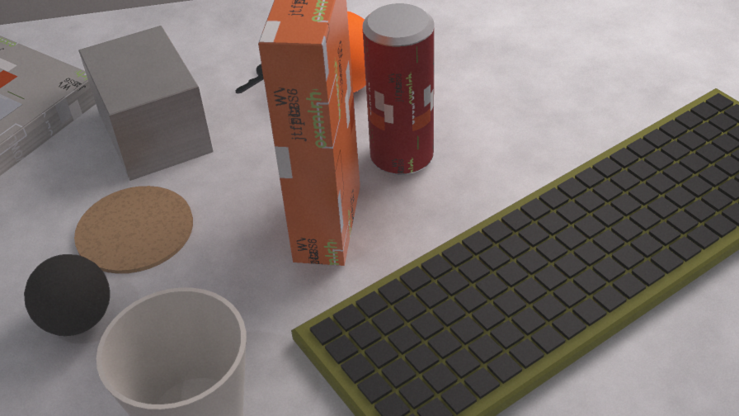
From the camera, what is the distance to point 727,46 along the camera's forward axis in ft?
2.763

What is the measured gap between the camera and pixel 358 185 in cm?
71.9

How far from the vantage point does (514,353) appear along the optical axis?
586mm

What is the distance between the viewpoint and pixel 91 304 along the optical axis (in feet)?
1.994

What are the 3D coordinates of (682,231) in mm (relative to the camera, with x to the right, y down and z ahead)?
(229, 17, 656)

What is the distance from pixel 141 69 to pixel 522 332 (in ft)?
1.233

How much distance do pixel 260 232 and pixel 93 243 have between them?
0.128 metres

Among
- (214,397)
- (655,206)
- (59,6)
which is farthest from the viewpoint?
(59,6)

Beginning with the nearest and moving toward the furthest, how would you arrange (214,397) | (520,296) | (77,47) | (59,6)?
(214,397) < (520,296) < (77,47) < (59,6)

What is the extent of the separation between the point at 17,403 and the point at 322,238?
23.3cm

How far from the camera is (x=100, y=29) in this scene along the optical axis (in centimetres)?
91.3

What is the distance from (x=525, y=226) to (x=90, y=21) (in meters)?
0.520

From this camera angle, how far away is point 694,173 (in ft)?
2.302

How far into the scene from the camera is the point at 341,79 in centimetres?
60.4

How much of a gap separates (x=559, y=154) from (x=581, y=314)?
183 millimetres

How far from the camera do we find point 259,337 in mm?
626

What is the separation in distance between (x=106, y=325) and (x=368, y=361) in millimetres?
194

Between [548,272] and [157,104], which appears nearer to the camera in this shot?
[548,272]

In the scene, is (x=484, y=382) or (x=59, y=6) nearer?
(x=484, y=382)

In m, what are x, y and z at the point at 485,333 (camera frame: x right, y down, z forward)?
(0.078, 0.084, 0.603)

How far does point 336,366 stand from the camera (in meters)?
0.589

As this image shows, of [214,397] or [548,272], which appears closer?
[214,397]

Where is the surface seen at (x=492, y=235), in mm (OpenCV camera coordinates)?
(91, 20, 661)
